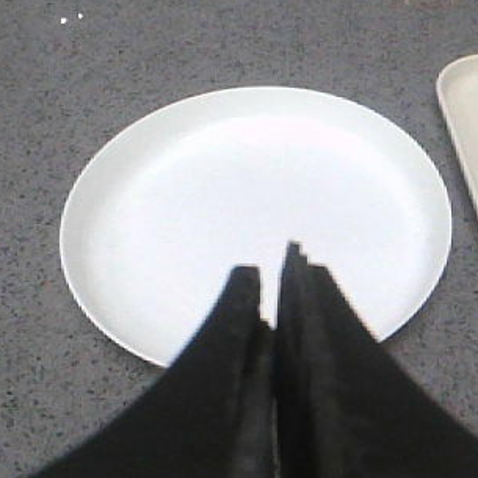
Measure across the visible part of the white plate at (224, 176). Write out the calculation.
Real size ≈ 18.4 cm
Opposite edges: (61, 243), (447, 196)
Size in the image = √((447 - 61)² + (243 - 196)²) = 389 px
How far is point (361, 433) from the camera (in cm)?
7.2
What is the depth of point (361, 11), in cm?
53.3
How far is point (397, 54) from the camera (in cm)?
49.3
